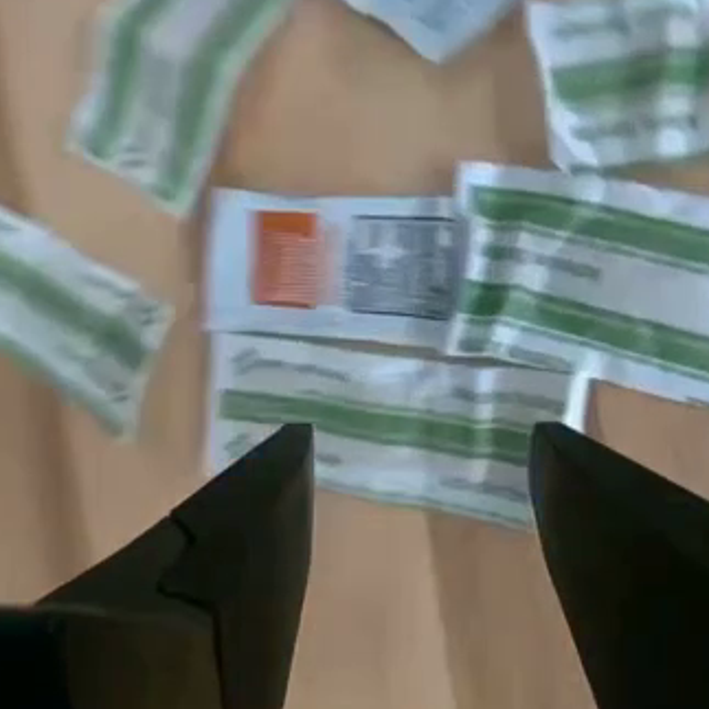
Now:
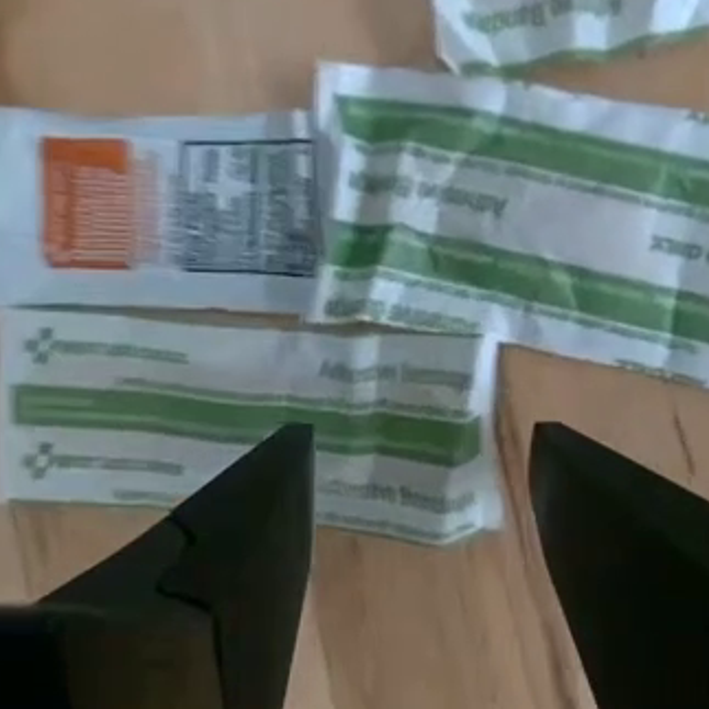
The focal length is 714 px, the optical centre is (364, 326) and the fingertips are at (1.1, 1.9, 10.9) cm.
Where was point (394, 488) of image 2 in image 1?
[503, 487]
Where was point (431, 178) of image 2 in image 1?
[543, 250]
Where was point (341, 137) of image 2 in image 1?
[474, 217]
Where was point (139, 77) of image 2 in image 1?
[328, 169]
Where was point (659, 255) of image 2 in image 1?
out of view
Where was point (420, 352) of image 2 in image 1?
[528, 382]
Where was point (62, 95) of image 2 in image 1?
[273, 180]
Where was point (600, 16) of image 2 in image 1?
[681, 130]
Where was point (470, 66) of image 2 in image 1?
[575, 167]
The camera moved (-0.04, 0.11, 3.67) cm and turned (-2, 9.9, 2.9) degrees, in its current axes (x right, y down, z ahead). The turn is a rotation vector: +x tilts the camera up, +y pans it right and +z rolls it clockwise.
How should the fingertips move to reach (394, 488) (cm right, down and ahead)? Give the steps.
In image 1: (503, 487)
Lens distortion: small
Without the rotation = (503, 487) rotated by (2, -9.9, -2.9) degrees = (385, 454)
Shift in y = 454 - 488 = -34 px
Pixels from centre = 454 - 326 = 128 px
Depth = (focal length × move down - pixels from centre × move ahead) / shift = (714 × 0.11 - 128 × 3.67) / (-34) = (78.54 - 469.76) / (-34) = -391.22 / (-34) = 11.5 cm
Right of the camera = (x - centre x) × depth / focal length = (394 - 364) × 11.5 / 714 = 0.5 cm
Down from the camera = (y - centre y) × depth / focal length = (488 - 326) × 11.5 / 714 = 2.6 cm
From the fingertips = (right, down, depth) - fingertips = (0.5, 2.6, 11.5) - (1.1, 1.9, 10.9) = (-0.6, 0.7, 0.6) cm
Between the fingers? yes
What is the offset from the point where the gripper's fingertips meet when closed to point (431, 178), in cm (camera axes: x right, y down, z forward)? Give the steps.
In image 1: (543, 250)
Lens distortion: small
Without the rotation = (543, 250) rotated by (2, -9.9, -2.9) degrees = (412, 221)
Shift in y = 221 - 178 = 43 px
Pixels from centre = 221 - 326 = -105 px
Depth = (focal length × move down - pixels from centre × move ahead) / shift = (714 × 0.11 - (-105) × 3.67) / 43 = (78.54 - (-385.35)) / 43 = 463.89 / 43 = 10.8 cm
Right of the camera = (x - centre x) × depth / focal length = (431 - 364) × 10.8 / 714 = 1.0 cm
Down from the camera = (y - centre y) × depth / focal length = (178 - 326) × 10.8 / 714 = -2.2 cm
From the fingertips = (right, down, depth) - fingertips = (1.0, -2.2, 10.8) - (1.1, 1.9, 10.9) = (-0.1, -4.1, -0.1) cm
Between the fingers? no
